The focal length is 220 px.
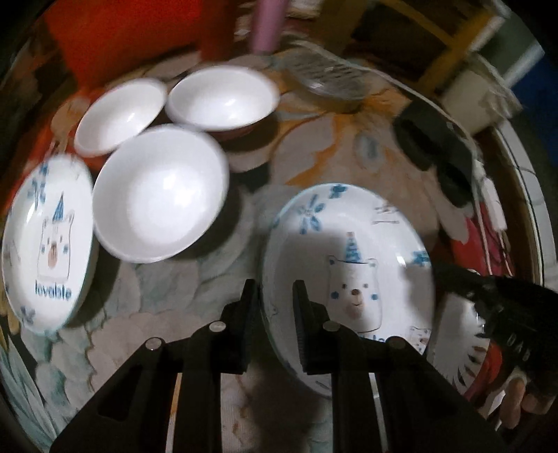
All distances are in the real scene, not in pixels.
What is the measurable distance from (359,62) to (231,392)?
2.051 feet

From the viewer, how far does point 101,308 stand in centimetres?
13.9

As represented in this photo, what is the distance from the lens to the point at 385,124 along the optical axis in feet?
0.961

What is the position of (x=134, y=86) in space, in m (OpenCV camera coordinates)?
(-0.165, -0.168, 0.162)

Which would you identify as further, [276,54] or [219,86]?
[276,54]

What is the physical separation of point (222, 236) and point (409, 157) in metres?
0.294

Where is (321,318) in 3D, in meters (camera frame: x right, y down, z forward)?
(0.019, 0.038, 0.087)

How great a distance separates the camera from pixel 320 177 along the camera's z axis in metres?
0.227

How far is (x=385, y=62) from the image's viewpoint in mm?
411

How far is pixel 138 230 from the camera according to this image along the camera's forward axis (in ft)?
0.508

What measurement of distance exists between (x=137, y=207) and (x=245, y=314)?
14.2 cm

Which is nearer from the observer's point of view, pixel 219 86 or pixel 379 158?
pixel 219 86

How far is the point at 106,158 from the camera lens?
0.477ft

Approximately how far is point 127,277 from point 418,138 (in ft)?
1.445

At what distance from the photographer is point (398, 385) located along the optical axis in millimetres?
51

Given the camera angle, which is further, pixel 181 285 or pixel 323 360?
pixel 181 285

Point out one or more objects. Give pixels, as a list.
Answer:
- white bear-print plate [352,278]

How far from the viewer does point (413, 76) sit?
1.399 feet
